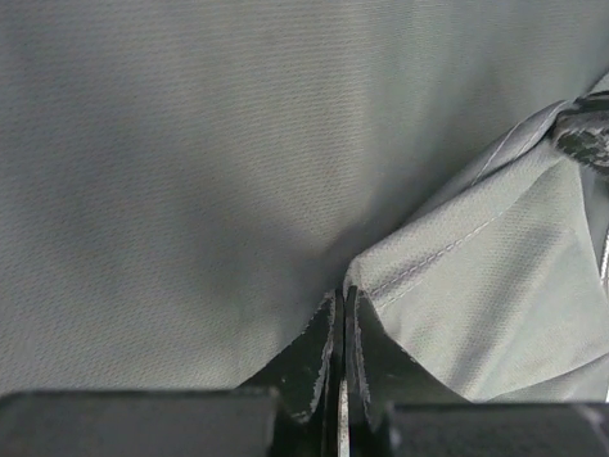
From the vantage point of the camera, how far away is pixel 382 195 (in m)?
0.152

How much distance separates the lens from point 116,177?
0.113m

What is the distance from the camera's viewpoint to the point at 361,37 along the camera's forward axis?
12.8 centimetres

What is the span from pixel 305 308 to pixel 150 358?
4.6 centimetres

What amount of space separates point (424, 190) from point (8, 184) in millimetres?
112

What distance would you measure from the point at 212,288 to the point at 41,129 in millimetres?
55

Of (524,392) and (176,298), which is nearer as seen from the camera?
(176,298)

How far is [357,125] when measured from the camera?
13.8 cm

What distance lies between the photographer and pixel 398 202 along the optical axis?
0.515 feet

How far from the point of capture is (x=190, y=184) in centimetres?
12.2

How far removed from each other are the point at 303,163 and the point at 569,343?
16.7 centimetres

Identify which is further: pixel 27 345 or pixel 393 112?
pixel 393 112

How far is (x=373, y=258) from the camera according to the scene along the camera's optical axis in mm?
150

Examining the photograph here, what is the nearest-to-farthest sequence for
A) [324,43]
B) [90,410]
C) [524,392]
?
1. [90,410]
2. [324,43]
3. [524,392]

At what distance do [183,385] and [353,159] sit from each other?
3.14 inches

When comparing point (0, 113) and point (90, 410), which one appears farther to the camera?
point (0, 113)

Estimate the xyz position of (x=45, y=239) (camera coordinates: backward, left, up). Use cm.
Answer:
(-11.0, 5.4, -0.2)

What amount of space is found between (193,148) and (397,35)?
62mm

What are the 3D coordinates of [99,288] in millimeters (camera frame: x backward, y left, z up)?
(-121, 47, -14)

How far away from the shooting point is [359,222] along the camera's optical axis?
0.499ft

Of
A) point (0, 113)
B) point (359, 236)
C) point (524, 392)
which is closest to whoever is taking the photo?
point (0, 113)

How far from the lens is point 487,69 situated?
0.154 meters

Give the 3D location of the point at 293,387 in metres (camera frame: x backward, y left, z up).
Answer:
(-0.081, 0.002, -0.026)
